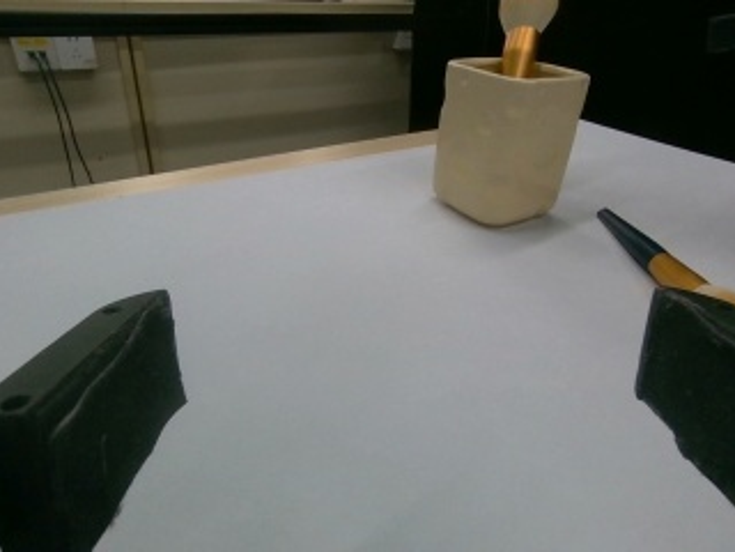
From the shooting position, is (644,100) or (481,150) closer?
(481,150)

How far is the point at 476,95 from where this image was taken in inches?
13.54

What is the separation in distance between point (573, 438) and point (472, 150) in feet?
0.716

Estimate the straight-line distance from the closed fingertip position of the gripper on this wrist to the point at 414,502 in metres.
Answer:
0.102

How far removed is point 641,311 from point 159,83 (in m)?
1.412

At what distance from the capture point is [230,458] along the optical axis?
0.192 meters

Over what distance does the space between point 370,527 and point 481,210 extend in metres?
0.257

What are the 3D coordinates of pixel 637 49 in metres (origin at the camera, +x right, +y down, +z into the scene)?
(0.514, -0.432, 0.953)

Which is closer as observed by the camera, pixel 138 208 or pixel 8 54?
pixel 138 208

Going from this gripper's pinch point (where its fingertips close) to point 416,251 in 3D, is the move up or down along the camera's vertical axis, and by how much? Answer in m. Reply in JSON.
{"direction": "up", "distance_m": 0.024}

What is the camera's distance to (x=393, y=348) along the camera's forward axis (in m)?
0.255

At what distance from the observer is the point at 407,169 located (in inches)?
18.94

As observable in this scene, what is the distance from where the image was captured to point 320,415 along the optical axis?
0.704ft

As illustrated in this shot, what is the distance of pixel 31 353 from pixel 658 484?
281mm

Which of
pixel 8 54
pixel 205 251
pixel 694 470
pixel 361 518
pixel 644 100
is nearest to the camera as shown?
pixel 361 518

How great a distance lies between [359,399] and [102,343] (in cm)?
16.1

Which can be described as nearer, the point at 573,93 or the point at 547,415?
the point at 547,415

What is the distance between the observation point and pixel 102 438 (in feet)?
0.231

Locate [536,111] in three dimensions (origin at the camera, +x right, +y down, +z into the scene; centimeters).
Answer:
(11.2, -10.9, 33.1)

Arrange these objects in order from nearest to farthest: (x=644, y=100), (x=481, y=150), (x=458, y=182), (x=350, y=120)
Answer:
1. (x=481, y=150)
2. (x=458, y=182)
3. (x=644, y=100)
4. (x=350, y=120)

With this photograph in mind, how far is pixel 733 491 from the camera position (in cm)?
7.3

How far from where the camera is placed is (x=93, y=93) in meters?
1.266

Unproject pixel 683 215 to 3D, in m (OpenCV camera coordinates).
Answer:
(0.267, -0.052, 0.424)

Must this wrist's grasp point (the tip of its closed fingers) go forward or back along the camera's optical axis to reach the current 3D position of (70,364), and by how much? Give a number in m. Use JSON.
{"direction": "back", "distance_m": 0.046}

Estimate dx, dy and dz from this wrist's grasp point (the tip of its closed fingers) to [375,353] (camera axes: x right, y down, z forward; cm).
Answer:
(-0.4, 3.1, 13.7)

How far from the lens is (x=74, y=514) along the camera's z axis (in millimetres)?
64

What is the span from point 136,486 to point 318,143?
5.499ft
